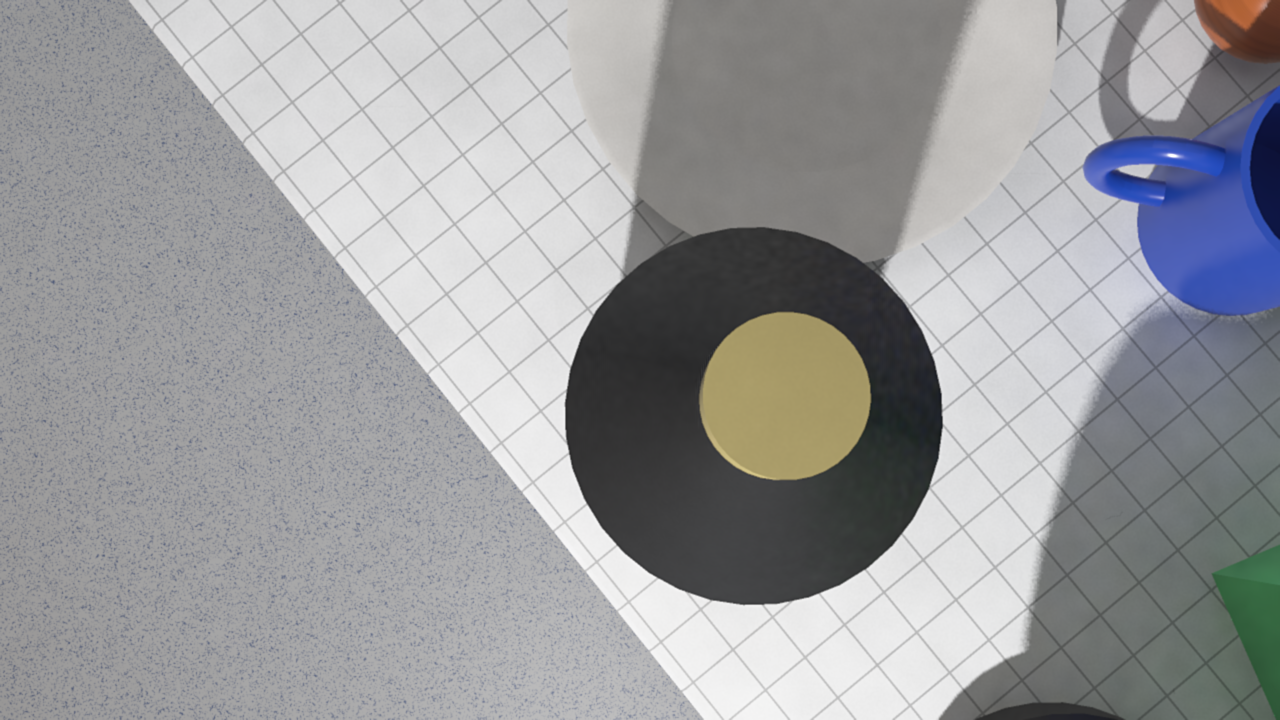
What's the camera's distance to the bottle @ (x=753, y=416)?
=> 26.1 cm
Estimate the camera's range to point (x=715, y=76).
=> 57.9 cm
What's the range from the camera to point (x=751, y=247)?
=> 33.0 cm
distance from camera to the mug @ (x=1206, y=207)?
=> 50.8 cm
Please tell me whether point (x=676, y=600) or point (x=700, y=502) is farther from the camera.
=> point (x=676, y=600)
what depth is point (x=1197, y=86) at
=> 58.2 cm
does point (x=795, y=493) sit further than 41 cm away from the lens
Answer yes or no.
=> no
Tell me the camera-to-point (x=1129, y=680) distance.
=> 56.4 cm
